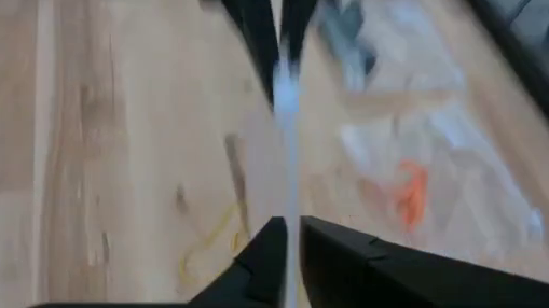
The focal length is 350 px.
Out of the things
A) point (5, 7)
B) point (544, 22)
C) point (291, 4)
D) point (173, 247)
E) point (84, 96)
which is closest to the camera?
point (291, 4)

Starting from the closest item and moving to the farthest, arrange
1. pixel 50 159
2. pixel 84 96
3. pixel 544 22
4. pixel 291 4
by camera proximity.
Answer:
pixel 291 4 < pixel 50 159 < pixel 84 96 < pixel 544 22

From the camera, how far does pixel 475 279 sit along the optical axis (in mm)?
51

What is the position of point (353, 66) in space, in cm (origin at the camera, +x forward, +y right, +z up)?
(40.0, 8.8, 9.8)

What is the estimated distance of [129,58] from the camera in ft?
1.247

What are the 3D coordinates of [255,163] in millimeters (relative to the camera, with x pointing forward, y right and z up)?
(338, -19, -9)

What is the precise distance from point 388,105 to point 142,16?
302 mm

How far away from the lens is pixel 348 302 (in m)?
0.067

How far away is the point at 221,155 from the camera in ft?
1.107

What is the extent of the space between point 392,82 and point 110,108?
30.7 centimetres

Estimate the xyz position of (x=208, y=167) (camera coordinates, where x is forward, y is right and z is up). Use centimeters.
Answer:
(33.0, -6.3, -1.3)

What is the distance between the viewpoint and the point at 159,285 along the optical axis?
274 mm

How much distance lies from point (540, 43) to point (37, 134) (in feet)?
6.224

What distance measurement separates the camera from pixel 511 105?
1.354ft

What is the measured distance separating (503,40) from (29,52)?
0.555 m

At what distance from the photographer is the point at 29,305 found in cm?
25.6

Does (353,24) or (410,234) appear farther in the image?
(353,24)

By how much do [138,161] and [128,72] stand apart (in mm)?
109

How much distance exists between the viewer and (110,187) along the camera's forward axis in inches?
12.15

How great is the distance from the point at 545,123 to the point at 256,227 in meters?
0.350

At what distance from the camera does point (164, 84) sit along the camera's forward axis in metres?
0.369

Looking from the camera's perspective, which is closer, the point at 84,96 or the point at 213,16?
the point at 84,96

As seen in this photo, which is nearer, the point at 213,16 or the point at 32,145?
the point at 32,145
